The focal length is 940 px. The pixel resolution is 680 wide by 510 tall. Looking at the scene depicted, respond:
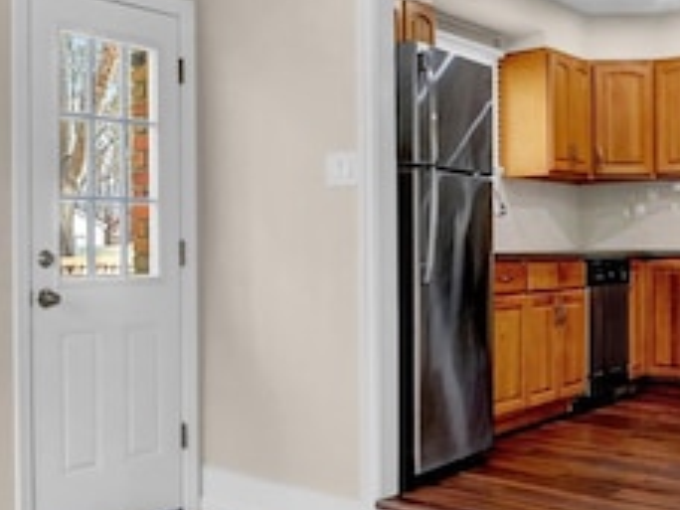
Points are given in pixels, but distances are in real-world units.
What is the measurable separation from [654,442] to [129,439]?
8.83ft

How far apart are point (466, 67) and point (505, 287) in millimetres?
1241

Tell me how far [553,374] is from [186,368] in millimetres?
2329

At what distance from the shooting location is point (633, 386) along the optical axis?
6.56 meters

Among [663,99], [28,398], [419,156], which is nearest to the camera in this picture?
[28,398]

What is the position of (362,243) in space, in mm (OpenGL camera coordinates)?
(59, 44, -3555)

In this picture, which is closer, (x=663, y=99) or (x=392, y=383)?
(x=392, y=383)

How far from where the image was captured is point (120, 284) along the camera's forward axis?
359cm

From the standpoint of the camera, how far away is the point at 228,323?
12.8ft

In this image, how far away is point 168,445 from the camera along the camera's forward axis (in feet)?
12.5

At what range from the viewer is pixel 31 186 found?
3.21 meters

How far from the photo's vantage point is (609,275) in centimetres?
625

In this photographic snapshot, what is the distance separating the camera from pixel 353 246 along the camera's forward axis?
141 inches

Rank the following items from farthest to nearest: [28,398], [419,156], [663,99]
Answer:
[663,99] > [419,156] > [28,398]

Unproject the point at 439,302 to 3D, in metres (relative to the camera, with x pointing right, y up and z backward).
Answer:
(0.37, -0.19, -3.96)

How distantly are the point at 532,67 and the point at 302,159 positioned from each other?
2.76 m

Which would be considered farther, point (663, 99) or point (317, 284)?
point (663, 99)

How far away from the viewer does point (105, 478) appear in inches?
139

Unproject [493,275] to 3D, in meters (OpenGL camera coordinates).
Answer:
(0.68, -0.10, -4.69)

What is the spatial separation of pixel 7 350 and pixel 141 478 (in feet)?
2.81

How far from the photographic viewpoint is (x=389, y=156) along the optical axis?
3620 mm

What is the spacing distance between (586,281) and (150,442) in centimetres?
306
